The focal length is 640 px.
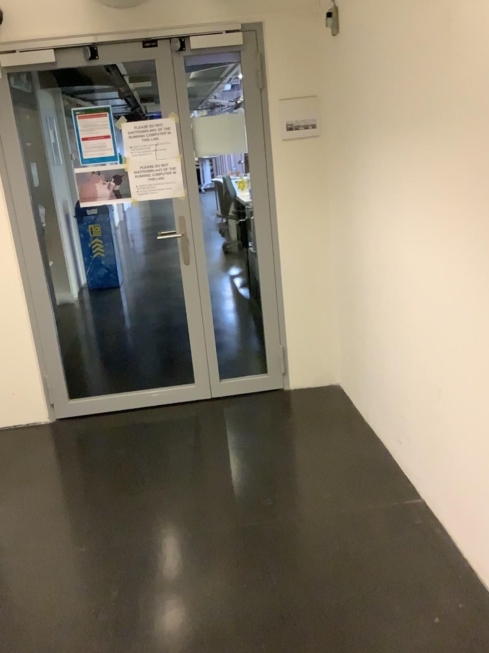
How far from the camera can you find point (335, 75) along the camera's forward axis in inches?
128

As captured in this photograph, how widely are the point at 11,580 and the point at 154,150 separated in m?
2.28

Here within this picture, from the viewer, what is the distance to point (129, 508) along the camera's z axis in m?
2.89

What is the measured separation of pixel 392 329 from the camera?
113 inches

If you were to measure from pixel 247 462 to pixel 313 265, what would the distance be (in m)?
1.28

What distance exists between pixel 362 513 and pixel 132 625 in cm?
104

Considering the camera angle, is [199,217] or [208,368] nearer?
[199,217]

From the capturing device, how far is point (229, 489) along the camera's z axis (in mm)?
2970

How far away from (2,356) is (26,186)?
0.99 metres

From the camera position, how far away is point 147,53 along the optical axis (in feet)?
11.2

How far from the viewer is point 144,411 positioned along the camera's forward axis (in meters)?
3.92

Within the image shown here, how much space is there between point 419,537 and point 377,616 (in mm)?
476

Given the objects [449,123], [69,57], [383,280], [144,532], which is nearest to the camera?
[449,123]

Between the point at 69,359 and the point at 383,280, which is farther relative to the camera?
the point at 69,359

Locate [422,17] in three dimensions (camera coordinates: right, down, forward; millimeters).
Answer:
(591, -1022, 2143)

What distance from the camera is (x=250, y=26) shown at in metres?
3.45

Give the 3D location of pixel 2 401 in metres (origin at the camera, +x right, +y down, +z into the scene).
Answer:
(-1.45, 0.45, 3.83)

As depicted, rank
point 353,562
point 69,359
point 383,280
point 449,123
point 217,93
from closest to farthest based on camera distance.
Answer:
1. point 449,123
2. point 353,562
3. point 383,280
4. point 217,93
5. point 69,359

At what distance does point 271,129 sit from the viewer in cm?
361

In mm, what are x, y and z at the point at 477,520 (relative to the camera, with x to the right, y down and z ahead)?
(785, 652, 2185)

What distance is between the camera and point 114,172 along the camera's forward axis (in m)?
3.59

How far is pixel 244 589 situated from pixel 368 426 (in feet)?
4.46

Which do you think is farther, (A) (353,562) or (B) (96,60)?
(B) (96,60)
